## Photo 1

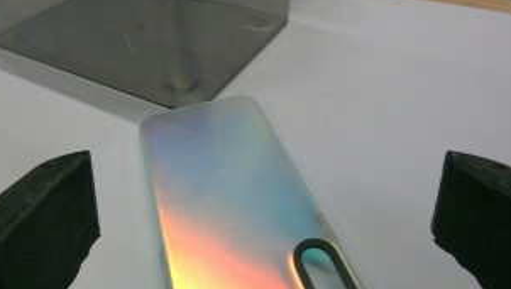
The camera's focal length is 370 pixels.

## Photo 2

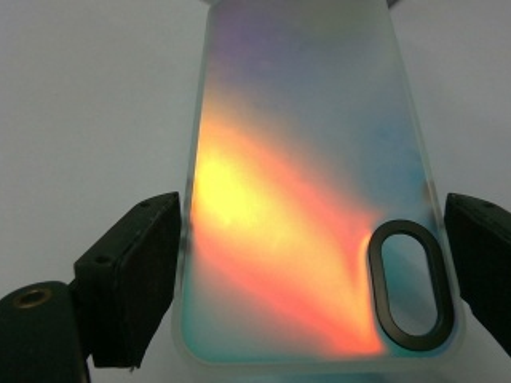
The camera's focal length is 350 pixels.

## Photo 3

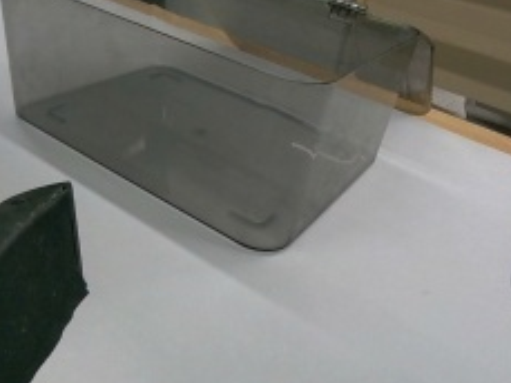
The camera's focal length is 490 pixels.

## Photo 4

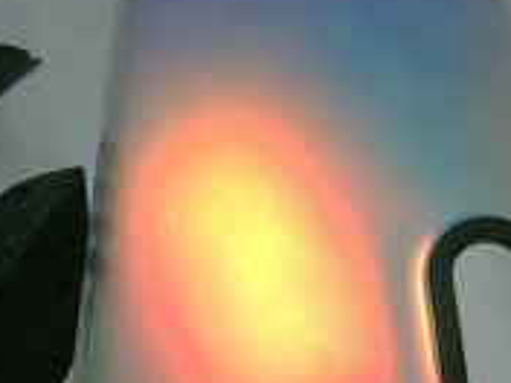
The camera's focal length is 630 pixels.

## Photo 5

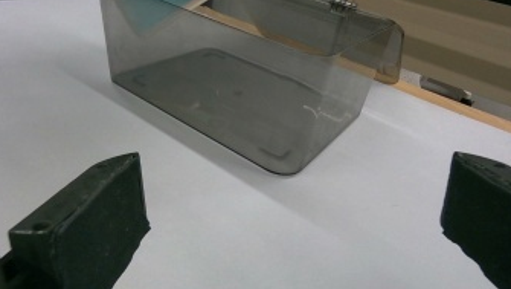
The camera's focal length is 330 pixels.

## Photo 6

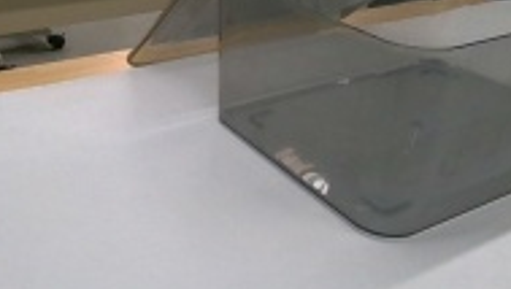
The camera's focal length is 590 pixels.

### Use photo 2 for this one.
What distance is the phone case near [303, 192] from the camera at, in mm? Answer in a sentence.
From the look of it, the phone case near [303, 192] is 88 mm from the camera.

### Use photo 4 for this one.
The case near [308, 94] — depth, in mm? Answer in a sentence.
The case near [308, 94] sits 94 mm from the camera.

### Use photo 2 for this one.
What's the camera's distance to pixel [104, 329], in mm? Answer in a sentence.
From where the picture was taken, pixel [104, 329] is about 64 mm away.

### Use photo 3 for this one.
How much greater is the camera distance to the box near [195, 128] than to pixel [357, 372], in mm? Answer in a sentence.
Measured from the camera, the box near [195, 128] sits behind pixel [357, 372] by 36 mm.

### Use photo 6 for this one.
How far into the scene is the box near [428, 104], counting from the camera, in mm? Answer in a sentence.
Looking through the camera, the box near [428, 104] is about 256 mm away.

